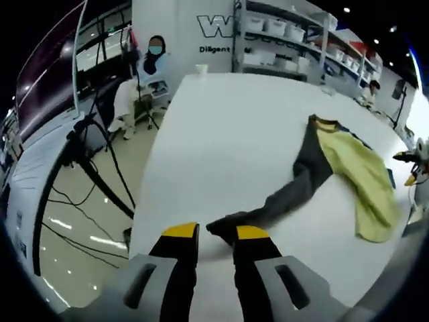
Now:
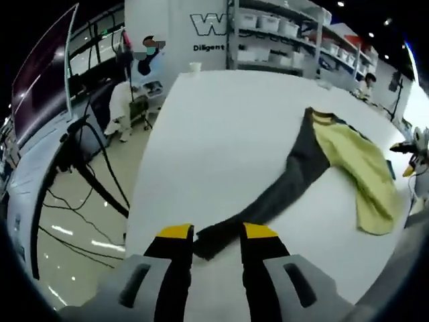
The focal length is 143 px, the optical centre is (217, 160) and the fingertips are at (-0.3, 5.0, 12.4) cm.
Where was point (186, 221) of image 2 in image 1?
[191, 220]
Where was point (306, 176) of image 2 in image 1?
[310, 182]
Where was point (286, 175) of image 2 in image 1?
[291, 181]
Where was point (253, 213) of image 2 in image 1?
[257, 217]
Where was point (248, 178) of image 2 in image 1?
[254, 183]
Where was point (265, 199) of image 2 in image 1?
[270, 204]
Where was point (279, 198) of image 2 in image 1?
[283, 204]
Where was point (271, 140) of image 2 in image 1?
[276, 146]
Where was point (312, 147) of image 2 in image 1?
[316, 154]
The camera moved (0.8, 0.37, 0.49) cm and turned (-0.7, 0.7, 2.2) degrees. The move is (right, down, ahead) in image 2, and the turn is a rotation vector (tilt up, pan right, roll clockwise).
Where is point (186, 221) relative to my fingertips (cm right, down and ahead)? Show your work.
In image 1: (191, 220)
Lens distortion: small
Corrected for the turn = (191, 220) rotated by (0.7, -0.7, -2.2) degrees = (192, 219)
Disparity in x = 192 − 186 = 6 px, too small to triangulate
Depth ≈ 17.3 cm
Right of the camera ≈ -4.1 cm
Down from the camera ≈ 8.0 cm
From the fingertips = (right, down, depth) − fingertips = (-4.1, 8.0, 17.3) − (-0.3, 5.0, 12.4) = (-3.8, 3.0, 4.9) cm
Would closing now pinch that exact spot? no
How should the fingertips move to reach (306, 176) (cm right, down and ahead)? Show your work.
In image 1: (310, 182)
Lens distortion: too large to triangulate
Depth ≈ 21.1 cm
Right of the camera ≈ 15.4 cm
Down from the camera ≈ 2.7 cm
From the fingertips = (right, down, depth) − fingertips = (15.4, 2.7, 21.1) − (-0.3, 5.0, 12.4) = (15.7, -2.3, 8.7) cm
Would closing now pinch that exact spot? no
